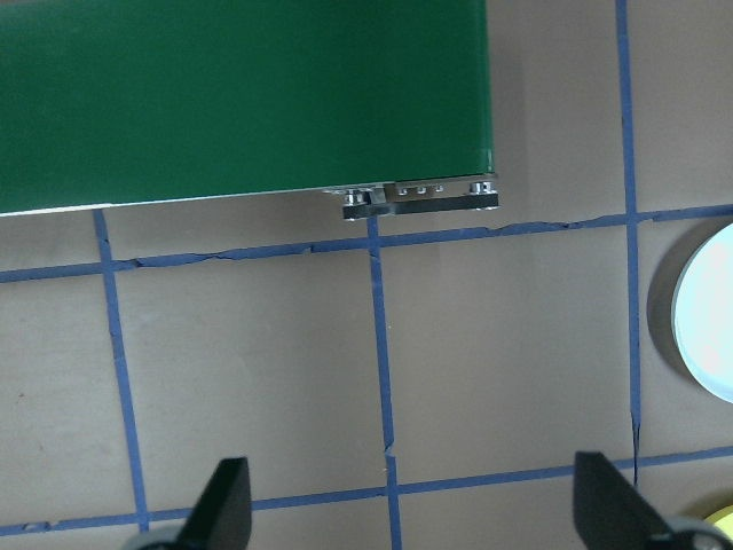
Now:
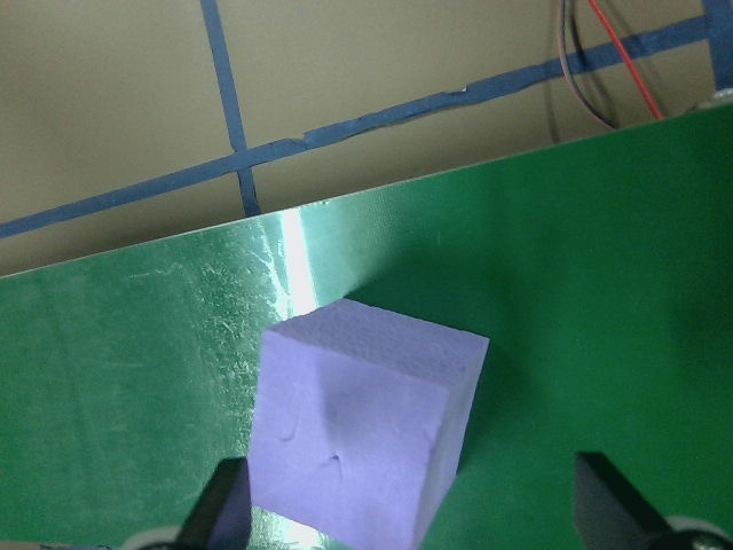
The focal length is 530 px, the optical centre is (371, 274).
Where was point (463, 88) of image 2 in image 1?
out of view
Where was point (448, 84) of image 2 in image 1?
out of view
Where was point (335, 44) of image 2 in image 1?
out of view
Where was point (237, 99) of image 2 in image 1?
out of view
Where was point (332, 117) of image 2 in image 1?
out of view
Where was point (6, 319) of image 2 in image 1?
out of view
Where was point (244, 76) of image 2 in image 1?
out of view
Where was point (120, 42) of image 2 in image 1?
out of view
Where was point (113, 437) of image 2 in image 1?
out of view
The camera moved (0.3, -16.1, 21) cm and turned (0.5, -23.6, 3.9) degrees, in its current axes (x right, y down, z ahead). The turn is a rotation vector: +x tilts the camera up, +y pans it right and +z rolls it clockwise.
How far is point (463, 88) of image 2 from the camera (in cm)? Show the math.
Same point in image 1: out of view, so can't triangulate
Depth ~ 25.4 cm
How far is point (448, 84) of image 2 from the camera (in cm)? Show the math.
Same point in image 1: out of view, so can't triangulate
Depth ~ 25.6 cm
